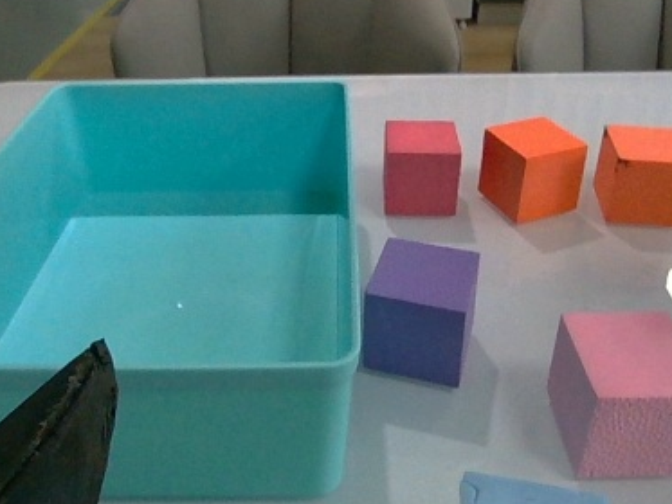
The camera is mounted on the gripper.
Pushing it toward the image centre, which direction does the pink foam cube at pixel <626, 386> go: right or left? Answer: left
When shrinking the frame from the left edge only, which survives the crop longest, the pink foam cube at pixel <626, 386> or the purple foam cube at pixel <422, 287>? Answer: the pink foam cube
